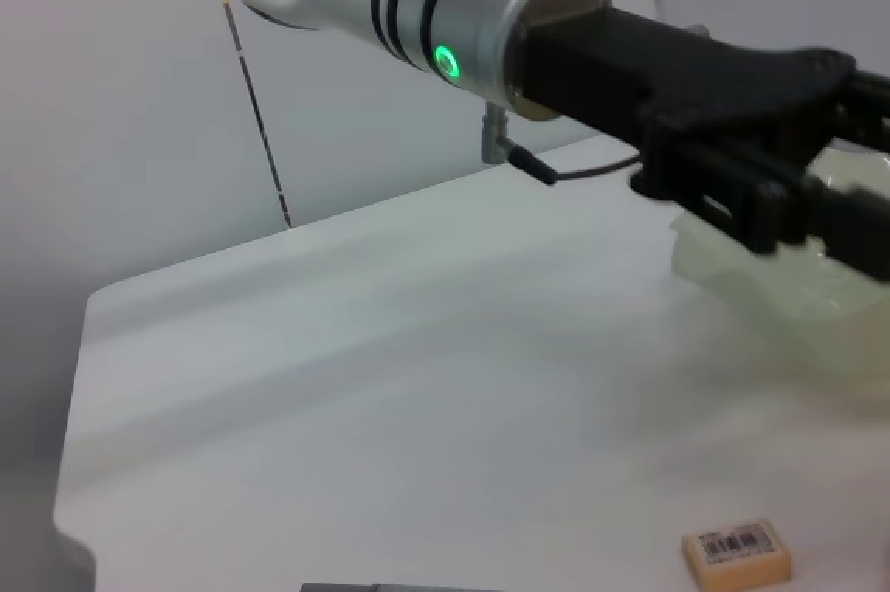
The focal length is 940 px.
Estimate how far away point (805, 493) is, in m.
0.364
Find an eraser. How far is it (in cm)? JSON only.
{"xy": [735, 557], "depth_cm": 32.4}
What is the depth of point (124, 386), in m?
0.616
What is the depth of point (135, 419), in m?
0.565
